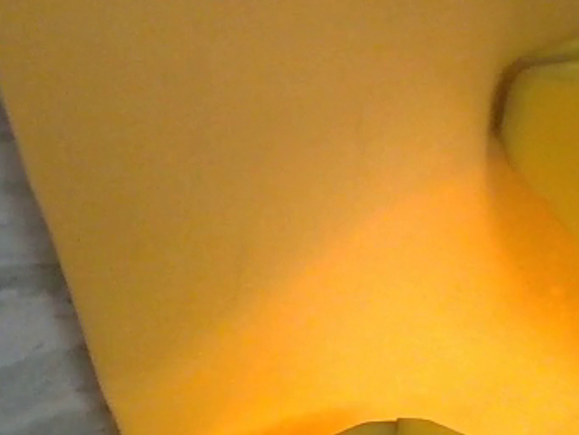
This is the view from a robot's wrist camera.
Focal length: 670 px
Query: depth check: the paper @ <289, 107> vs the surface at <364, 337>, which is farther
a) the paper @ <289, 107>
b) the surface at <364, 337>
Result: b
Query: Distance of the surface at <85, 201> from the lens?
a) 23.2 cm
b) 13.5 cm
c) 7.9 cm
d) 4.6 cm
Result: c
Query: Judging from the image, how far is the paper @ <289, 107> from the surface at <131, 395>?
a) 2.5 cm
b) 4.3 cm
Result: b
Query: The surface at <450, 214> to the surface at <168, 340>, how far?
a) 2.5 cm
b) 1.2 cm
c) 5.1 cm
Result: c
Query: Which of the two, the surface at <450, 214> or the surface at <112, 82>, is further from the camera?
a) the surface at <450, 214>
b) the surface at <112, 82>
Result: a
